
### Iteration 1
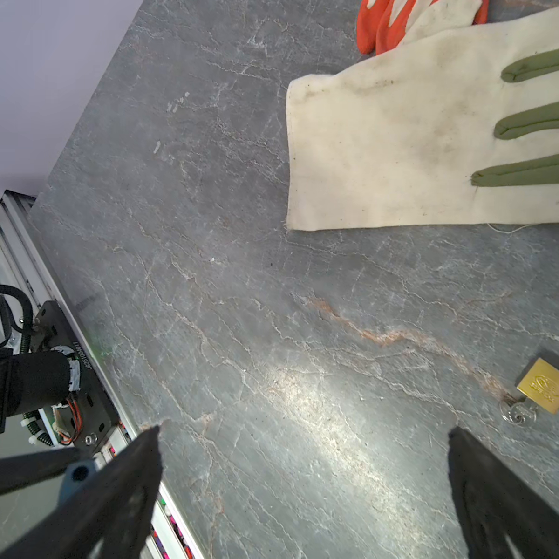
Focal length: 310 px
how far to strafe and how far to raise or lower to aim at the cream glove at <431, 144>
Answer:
10.4 cm right and 5.8 cm up
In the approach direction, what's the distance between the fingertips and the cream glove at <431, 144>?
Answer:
19.9 cm
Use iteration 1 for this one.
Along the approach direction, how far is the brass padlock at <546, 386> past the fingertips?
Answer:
8.6 cm

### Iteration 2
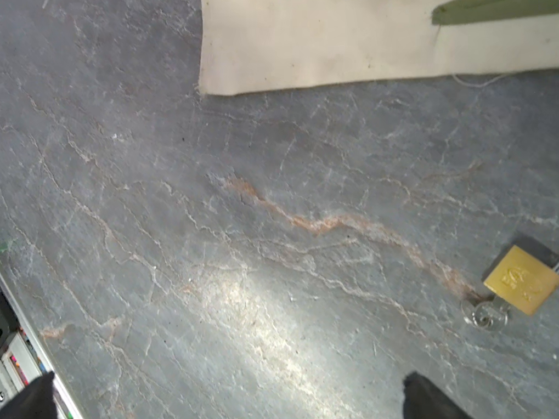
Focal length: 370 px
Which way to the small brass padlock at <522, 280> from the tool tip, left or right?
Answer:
right
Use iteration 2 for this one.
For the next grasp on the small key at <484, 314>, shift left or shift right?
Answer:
right
